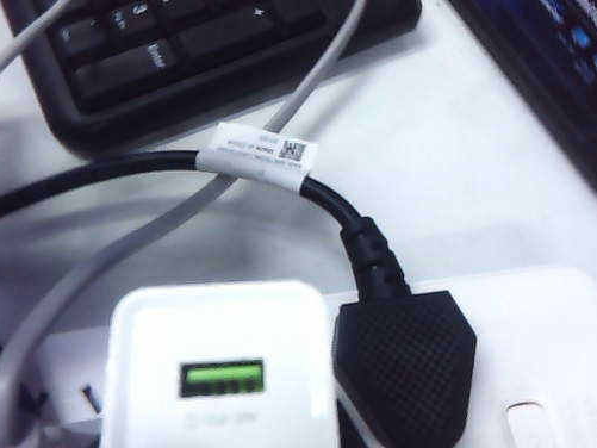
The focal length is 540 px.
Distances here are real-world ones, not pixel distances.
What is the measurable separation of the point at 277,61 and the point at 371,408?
131mm

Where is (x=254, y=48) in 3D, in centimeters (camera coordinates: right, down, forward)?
(-1.6, -6.5, 19.7)

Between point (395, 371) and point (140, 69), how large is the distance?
0.133 m

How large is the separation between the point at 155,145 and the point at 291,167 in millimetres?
74

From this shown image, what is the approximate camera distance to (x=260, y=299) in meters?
0.088

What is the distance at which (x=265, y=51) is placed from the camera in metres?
0.199

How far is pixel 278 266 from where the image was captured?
0.186 meters

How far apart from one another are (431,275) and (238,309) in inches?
4.66

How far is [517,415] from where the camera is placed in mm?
132

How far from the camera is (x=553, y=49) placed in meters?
0.223

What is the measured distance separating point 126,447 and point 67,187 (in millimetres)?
121

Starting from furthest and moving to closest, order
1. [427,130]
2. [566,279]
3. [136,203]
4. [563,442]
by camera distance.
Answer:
1. [427,130]
2. [136,203]
3. [566,279]
4. [563,442]

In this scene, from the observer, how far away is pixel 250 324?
0.085 meters

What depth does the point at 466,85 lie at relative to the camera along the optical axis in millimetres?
223

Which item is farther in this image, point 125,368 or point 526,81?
point 526,81

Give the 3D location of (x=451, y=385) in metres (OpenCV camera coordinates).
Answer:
(0.033, 0.035, 0.120)

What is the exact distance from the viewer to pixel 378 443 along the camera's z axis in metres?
0.123

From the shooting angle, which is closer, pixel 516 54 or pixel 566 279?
pixel 566 279

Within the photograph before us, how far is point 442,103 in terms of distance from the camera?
0.719ft

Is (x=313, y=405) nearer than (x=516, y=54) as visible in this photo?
Yes

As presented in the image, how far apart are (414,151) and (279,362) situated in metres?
0.144

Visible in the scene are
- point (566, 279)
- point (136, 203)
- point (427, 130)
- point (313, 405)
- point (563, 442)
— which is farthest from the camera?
point (427, 130)

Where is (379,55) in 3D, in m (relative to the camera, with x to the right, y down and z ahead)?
(0.034, -0.071, 0.225)
